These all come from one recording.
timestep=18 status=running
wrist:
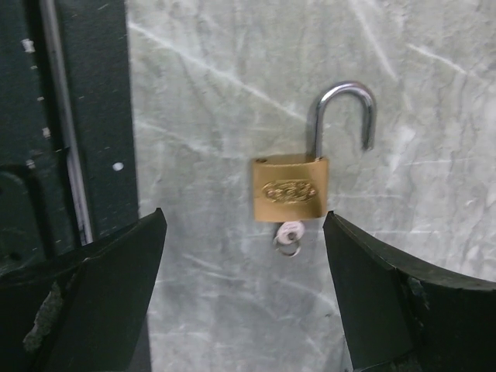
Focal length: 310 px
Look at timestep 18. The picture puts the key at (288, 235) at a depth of 17 cm.
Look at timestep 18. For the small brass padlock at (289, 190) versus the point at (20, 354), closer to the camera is the point at (20, 354).
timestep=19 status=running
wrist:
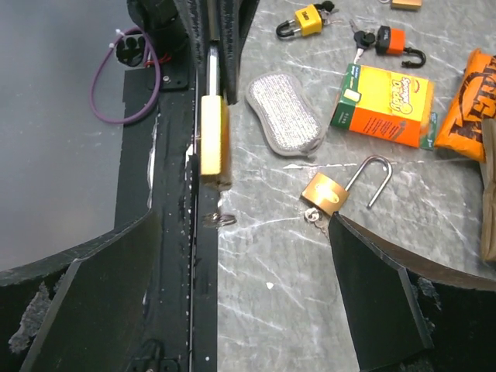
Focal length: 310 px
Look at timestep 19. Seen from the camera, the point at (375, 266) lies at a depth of 9 cm.
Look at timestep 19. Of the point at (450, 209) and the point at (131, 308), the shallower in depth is the point at (131, 308).
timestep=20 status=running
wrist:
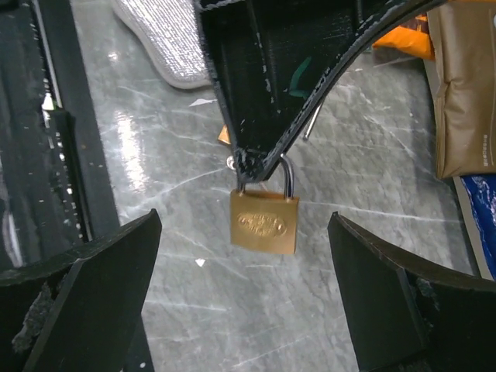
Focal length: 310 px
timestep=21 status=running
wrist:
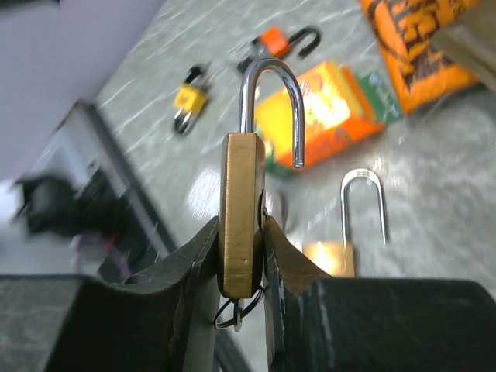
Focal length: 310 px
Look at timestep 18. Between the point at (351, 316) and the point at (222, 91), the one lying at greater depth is the point at (222, 91).
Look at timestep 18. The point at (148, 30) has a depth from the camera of 13 cm.
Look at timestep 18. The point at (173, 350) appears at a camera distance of 21 cm.
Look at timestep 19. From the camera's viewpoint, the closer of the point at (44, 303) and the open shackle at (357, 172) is the point at (44, 303).
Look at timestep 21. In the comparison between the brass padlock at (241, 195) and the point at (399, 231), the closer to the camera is the brass padlock at (241, 195).
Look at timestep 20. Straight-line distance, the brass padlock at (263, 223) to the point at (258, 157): 4 cm.
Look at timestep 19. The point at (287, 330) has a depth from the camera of 40 cm.
